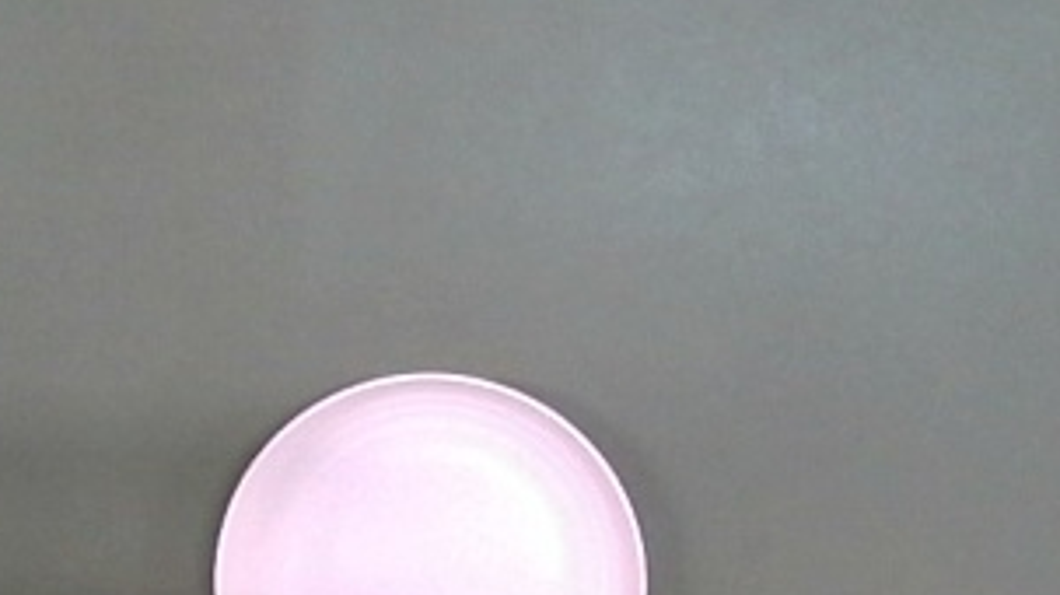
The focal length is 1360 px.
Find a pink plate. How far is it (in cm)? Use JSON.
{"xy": [432, 561], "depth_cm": 63.5}
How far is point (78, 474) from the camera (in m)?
0.637
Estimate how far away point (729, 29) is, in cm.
60.6
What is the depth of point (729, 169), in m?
0.615
